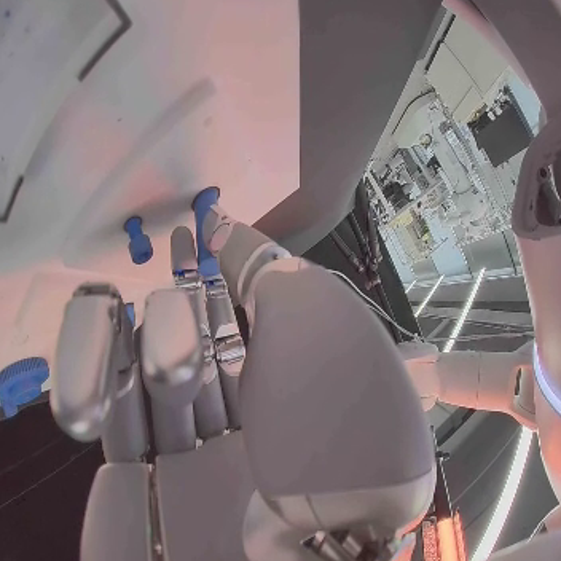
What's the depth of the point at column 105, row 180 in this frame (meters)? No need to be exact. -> 0.07 meters
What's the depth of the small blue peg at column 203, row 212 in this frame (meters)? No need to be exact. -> 0.12 meters
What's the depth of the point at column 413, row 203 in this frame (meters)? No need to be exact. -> 2.78 meters
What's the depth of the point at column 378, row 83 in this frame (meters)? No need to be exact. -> 0.16 meters
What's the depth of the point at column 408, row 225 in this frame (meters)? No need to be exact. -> 3.15 meters
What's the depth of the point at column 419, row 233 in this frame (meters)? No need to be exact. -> 3.07 meters
